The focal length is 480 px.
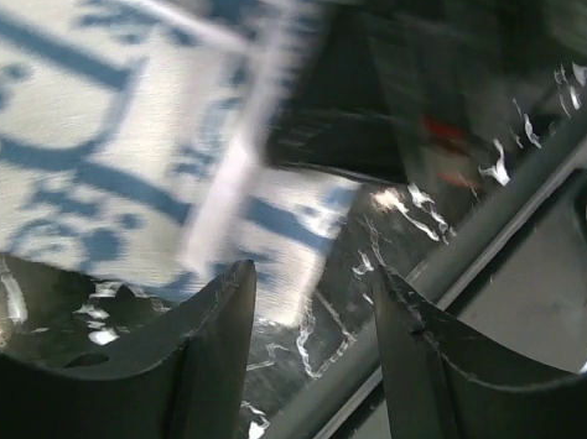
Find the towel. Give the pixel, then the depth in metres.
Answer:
[71, 125], 0.187 metres

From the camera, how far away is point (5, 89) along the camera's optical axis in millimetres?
178

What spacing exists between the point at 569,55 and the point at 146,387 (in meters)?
0.112

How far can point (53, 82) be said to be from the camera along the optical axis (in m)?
0.184

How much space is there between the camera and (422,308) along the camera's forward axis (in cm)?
10.5

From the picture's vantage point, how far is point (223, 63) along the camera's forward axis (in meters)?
0.209

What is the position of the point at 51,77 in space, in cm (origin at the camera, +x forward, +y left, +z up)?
(18.4, 9.0, 5.3)

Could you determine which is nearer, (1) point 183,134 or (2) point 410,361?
(2) point 410,361

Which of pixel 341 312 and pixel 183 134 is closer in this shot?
pixel 183 134

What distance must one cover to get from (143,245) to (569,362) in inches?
12.15

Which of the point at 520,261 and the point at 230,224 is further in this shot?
the point at 520,261

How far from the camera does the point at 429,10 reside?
0.378 feet

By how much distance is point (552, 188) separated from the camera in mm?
319

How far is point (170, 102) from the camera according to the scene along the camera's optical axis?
0.201m

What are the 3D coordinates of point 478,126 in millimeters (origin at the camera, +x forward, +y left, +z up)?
(123, -48, 24)

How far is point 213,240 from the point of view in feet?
0.675

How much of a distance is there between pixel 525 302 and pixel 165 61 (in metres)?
0.263

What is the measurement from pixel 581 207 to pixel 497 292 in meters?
0.093
